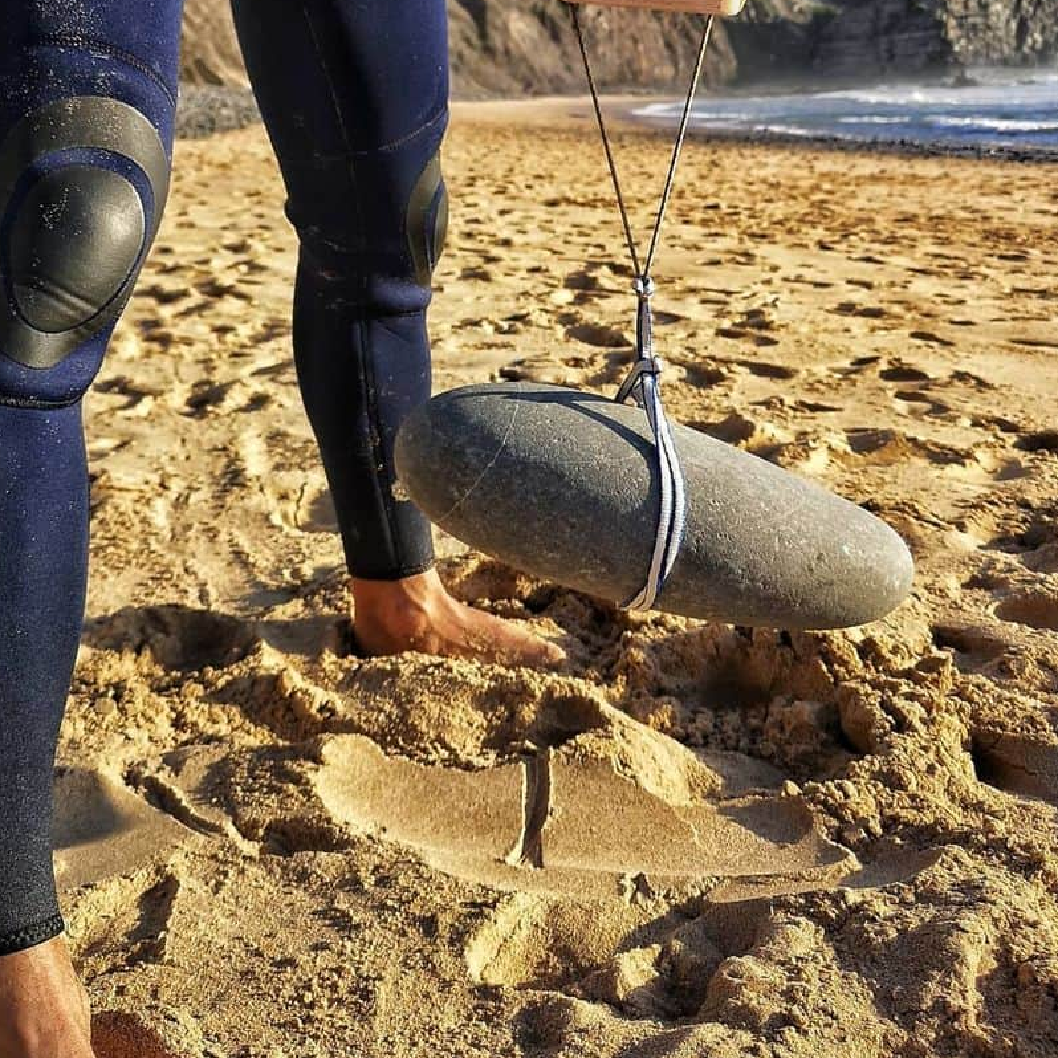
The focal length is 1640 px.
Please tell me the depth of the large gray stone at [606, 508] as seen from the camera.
approximately 111.8cm
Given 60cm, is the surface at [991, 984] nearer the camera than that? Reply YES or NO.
NO
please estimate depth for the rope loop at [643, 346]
approximately 121.4cm
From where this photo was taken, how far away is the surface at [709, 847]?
approximately 126.8cm
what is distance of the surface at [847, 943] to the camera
approximately 112.1cm
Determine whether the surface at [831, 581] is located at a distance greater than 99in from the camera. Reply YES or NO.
NO
